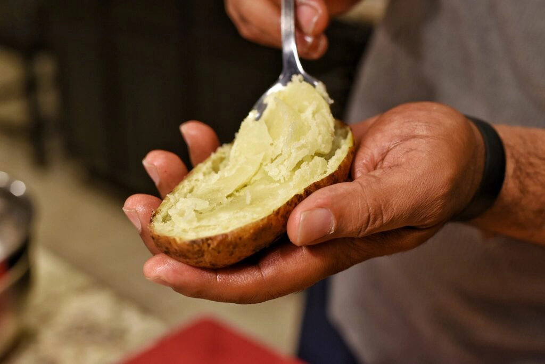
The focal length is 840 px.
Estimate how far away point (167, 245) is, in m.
0.38
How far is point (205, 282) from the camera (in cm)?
36.9
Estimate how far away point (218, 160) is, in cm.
45.2
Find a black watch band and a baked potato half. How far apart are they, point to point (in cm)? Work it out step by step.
Black watch band: at (489, 172), depth ~ 41.3 cm
Baked potato half: at (254, 181), depth ~ 42.1 cm
Offset in the image plane ~ 11.6 cm
Depth offset = 42.1 - 41.3 = 0.8 cm
Straight-line distance = sqrt(offset in the image plane**2 + depth offset**2) = sqrt(11.6**2 + 0.8**2) = 11.6 cm
